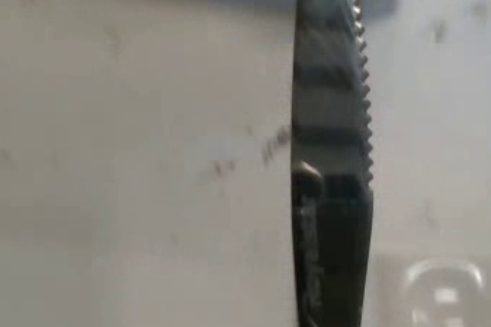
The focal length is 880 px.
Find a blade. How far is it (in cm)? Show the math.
Location: (330, 135)
Endpoints: (292, 132), (369, 132)
Size in pixels = 369 − 292 = 77 px
Real size ≈ 1.4 cm
Depth = focal length × real size / size in pixels = 880 × 1.4 / 77 = 16.0 cm
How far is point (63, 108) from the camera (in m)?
0.376
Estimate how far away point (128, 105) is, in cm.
37.8
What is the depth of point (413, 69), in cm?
38.5
